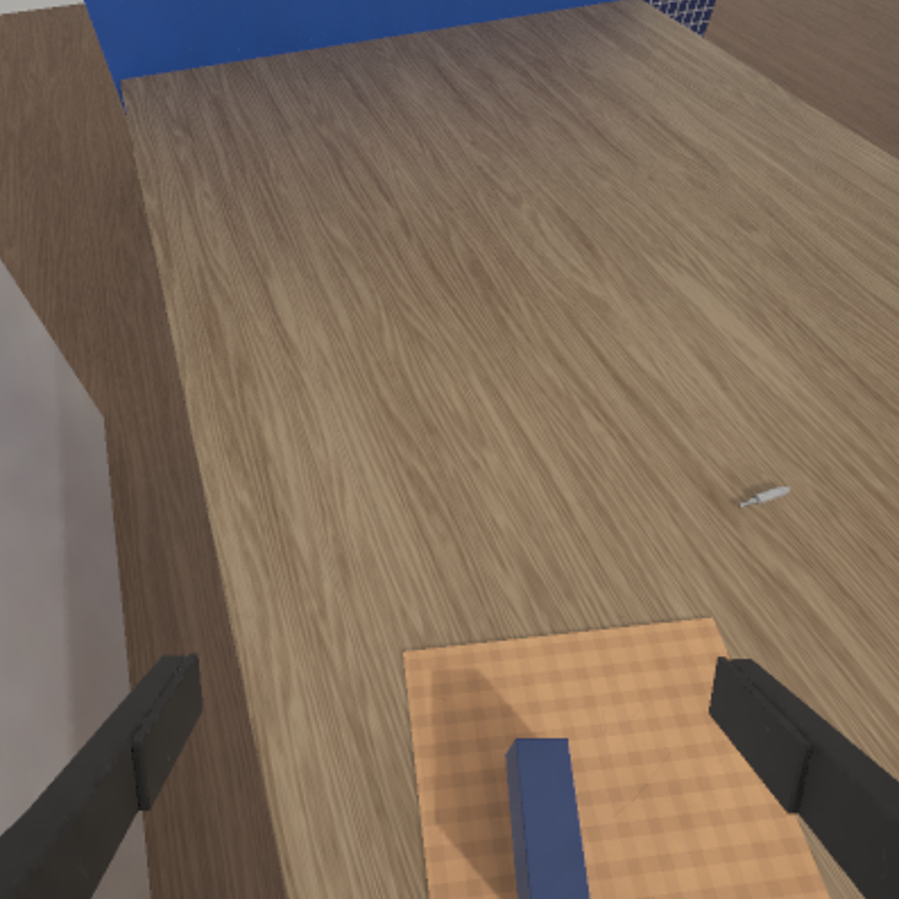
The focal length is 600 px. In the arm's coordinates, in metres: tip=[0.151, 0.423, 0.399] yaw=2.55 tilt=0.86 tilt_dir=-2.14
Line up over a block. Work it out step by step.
Block: at (546, 834)
Going straight down, the gripper lands at: (427, 840)
Error right in the picture ≈ 0.069 m
Error up in the picture ≈ -0.001 m
Picture right, in the arm's axes = (cos(yaw), sin(yaw)) = (cos(2.55), sin(2.55)) = (-0.830, 0.558)
Picture up, in the arm's axes = (-sin(yaw), cos(yaw)) = (-0.558, -0.830)
Move = error right · picture right + error up · picture up = 0.069 · (-0.830, 0.558) + (-0.001) · (-0.558, -0.830) = (-0.057, 0.039) m
Goal = tip + move = (0.151, 0.423) + (-0.057, 0.039) = (0.094, 0.462) m
Distance to move = √((-0.057)² + 0.039²) = 0.069 m
Lined up already (within 0.02 m)? 0.069 ≥ 0.02, so no
